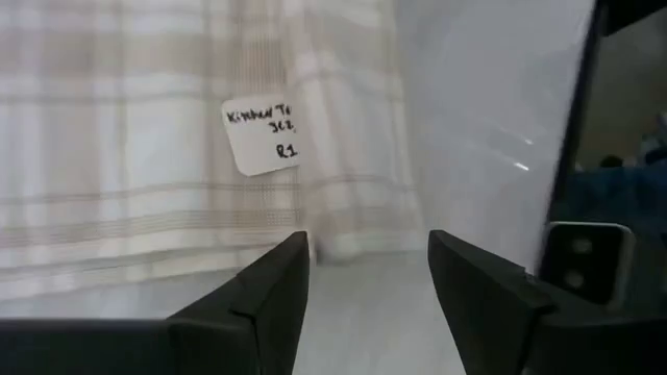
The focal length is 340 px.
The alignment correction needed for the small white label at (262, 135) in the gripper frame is 4.5 cm left and 2.6 cm up.
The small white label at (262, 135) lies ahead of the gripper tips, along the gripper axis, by 5.9 cm.
